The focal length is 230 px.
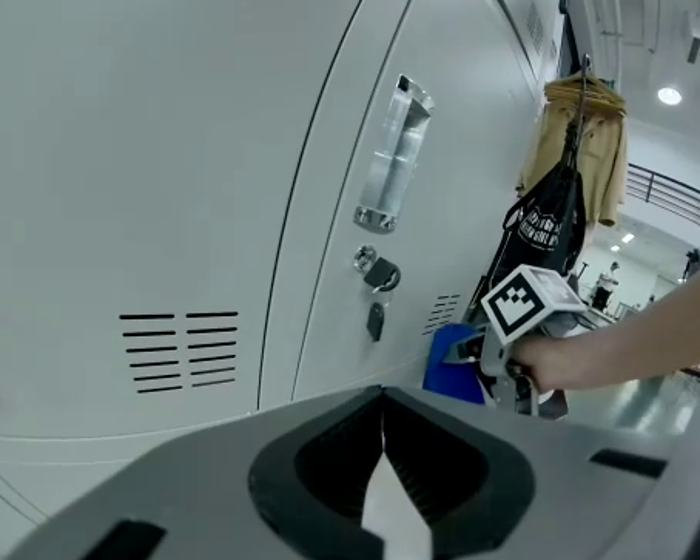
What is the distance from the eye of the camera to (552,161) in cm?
89.0

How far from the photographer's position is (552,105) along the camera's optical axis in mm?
820

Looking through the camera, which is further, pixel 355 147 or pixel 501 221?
pixel 501 221

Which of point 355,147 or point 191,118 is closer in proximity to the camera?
point 191,118

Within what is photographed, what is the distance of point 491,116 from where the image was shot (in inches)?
7.38

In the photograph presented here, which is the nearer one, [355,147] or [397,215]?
[355,147]

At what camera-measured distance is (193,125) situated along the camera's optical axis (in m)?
0.08

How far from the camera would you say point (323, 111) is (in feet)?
0.36

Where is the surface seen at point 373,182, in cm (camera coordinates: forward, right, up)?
(15.0, 1.5, 6.6)

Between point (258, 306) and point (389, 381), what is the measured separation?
22.5cm

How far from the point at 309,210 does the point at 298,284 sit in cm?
4.8

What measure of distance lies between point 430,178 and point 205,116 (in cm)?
16.4

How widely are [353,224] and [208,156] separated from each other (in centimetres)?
9.5

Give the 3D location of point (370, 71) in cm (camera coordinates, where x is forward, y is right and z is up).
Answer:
(11.1, 0.9, 12.5)

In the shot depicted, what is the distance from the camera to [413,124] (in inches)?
5.68

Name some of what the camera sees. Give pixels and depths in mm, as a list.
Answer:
- keyed lock (376, 280): 161 mm
- cloth (446, 364): 312 mm
- handle (393, 158): 149 mm

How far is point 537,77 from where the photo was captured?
0.683ft

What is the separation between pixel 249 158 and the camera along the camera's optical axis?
103 mm
